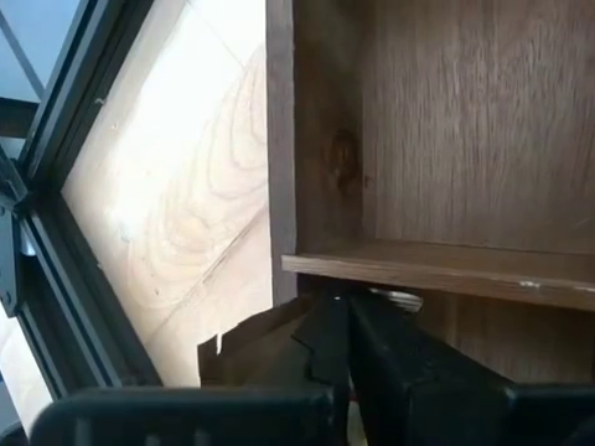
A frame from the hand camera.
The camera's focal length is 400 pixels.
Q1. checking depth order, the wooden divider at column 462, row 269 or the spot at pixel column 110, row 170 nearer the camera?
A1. wooden divider at column 462, row 269

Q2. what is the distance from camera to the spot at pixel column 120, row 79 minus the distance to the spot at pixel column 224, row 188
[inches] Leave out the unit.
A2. 1.2

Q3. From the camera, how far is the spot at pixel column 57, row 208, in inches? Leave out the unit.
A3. 9.2

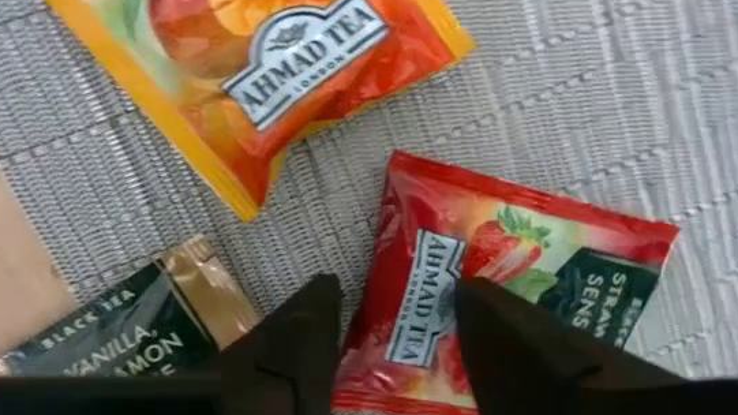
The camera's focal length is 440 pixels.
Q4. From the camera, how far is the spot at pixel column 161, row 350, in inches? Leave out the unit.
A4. 3.6

